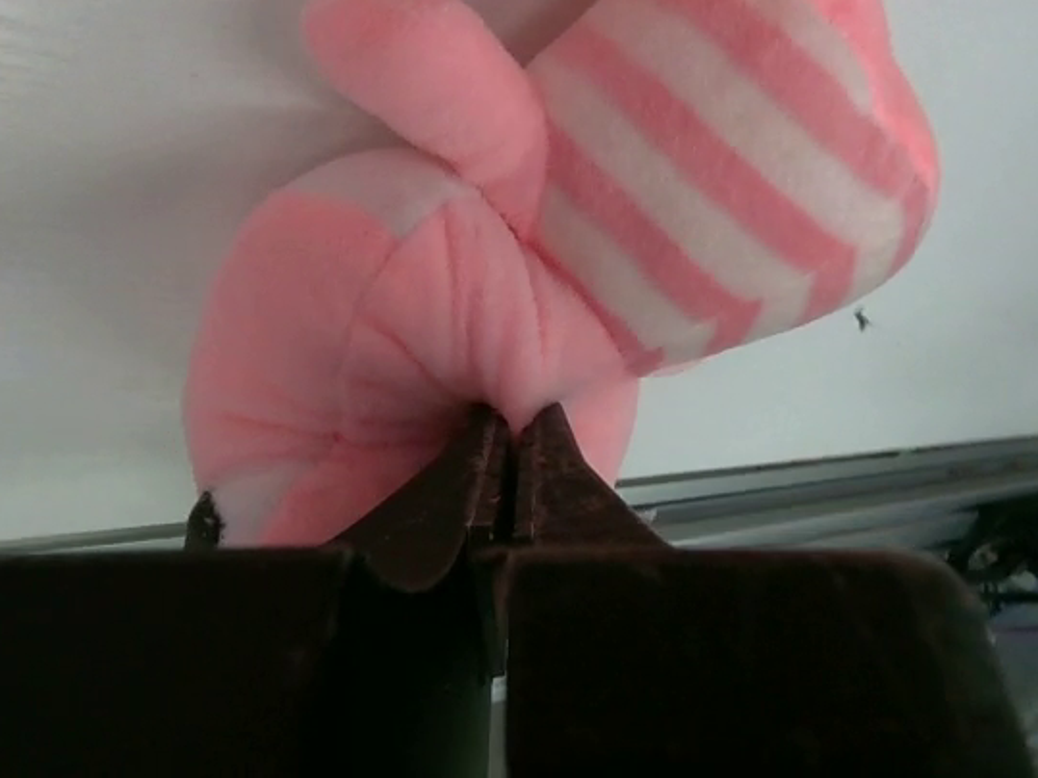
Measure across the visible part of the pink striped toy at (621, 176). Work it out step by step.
Physical size ≈ 13.9 cm
Edge pixels: (198, 338), (898, 71)
Size in pixels = √((898 - 198)² + (338 - 71)²) = 749 px
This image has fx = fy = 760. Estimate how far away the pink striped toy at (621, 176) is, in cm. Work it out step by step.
Distance from the camera = focal length × physical size / size in pixels = 760 × 13.9 / 749 = 14.1 cm
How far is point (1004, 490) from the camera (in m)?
0.41
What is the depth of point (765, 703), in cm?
3.0
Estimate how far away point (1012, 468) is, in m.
0.41
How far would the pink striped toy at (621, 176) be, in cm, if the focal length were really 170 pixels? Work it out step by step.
Distance from the camera = focal length × physical size / size in pixels = 170 × 13.9 / 749 = 3.2 cm
